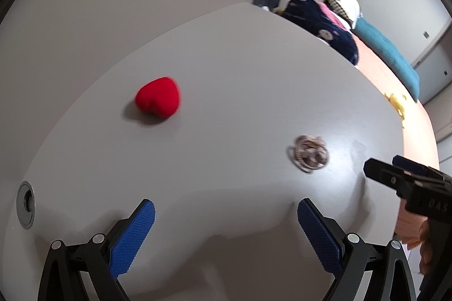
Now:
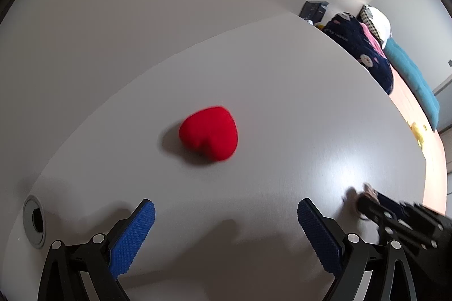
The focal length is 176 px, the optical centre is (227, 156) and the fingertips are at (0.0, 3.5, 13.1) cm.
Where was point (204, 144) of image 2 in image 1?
[152, 103]
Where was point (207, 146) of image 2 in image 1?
[154, 105]
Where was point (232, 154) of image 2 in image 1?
[176, 110]
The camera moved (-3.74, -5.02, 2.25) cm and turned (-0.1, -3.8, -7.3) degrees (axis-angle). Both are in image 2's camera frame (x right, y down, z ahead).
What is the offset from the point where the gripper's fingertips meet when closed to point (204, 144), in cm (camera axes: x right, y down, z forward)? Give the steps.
In image 1: (152, 103)
Lens distortion: too large to triangulate
Depth ≈ 14.2 cm
Right of the camera = (x - centre x) * depth / focal length = (204 - 227) * 14.2 / 176 = -1.9 cm
Down from the camera = (y - centre y) * depth / focal length = (144 - 156) * 14.2 / 176 = -1.0 cm
Offset = (right, down, depth) - fingertips = (-1.9, -1.0, 14.2) - (0.0, 3.5, 13.1) = (-1.9, -4.5, 1.1) cm
Between the fingers? no
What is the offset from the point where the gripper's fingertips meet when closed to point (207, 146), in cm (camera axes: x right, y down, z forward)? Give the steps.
In image 1: (154, 105)
Lens distortion: too large to triangulate
Depth ≈ 14.2 cm
Right of the camera = (x - centre x) * depth / focal length = (207 - 227) * 14.2 / 176 = -1.6 cm
Down from the camera = (y - centre y) * depth / focal length = (146 - 156) * 14.2 / 176 = -0.8 cm
Offset = (right, down, depth) - fingertips = (-1.6, -0.8, 14.2) - (0.0, 3.5, 13.1) = (-1.6, -4.3, 1.1) cm
Between the fingers? no
